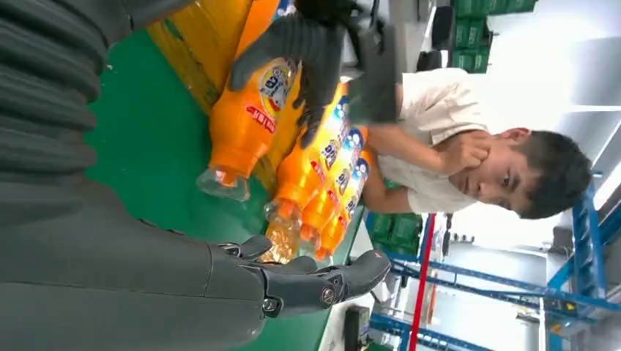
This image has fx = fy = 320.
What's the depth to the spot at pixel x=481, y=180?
About 642mm
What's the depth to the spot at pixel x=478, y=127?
About 691mm
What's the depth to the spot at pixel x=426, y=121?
About 727mm
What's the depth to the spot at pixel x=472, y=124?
About 690mm
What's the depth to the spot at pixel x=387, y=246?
About 2646mm
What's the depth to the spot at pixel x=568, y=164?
About 565mm
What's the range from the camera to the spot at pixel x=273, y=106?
About 399mm
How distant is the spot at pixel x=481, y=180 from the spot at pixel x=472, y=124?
About 131mm
